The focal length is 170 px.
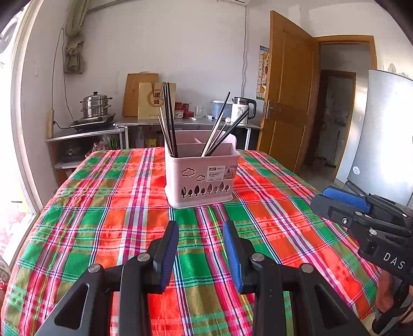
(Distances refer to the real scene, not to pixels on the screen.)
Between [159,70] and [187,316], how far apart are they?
1758mm

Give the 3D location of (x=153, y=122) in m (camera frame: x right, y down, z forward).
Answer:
(-0.398, -0.343, 1.179)

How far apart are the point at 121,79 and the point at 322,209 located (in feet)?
5.823

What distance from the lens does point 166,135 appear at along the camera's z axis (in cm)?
29.7

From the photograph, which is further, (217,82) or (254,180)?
(217,82)

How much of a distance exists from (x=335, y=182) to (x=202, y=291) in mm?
3170

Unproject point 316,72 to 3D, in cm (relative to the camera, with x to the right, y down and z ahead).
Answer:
(128.6, -115.4, 141.0)

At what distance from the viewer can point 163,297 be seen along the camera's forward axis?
0.159 metres

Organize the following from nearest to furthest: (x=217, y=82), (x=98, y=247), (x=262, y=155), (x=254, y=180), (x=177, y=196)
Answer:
1. (x=98, y=247)
2. (x=177, y=196)
3. (x=254, y=180)
4. (x=262, y=155)
5. (x=217, y=82)

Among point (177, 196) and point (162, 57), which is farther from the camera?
point (162, 57)

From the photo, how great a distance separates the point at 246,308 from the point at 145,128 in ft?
5.011

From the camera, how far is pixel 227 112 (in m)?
1.506

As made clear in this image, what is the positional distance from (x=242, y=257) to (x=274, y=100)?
1.560 m

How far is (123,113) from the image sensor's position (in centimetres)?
141.1

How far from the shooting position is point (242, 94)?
5.610 ft

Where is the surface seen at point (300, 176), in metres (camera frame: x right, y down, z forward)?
(1.527, 0.106, 2.409)

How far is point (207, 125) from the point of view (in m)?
1.264

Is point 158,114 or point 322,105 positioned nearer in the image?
point 158,114

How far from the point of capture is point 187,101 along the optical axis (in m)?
1.597

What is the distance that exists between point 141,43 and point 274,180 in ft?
5.592

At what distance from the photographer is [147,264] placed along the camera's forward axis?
0.069 metres

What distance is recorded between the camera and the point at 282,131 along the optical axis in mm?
1537

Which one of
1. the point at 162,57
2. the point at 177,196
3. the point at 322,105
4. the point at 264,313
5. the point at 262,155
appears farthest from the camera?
the point at 322,105
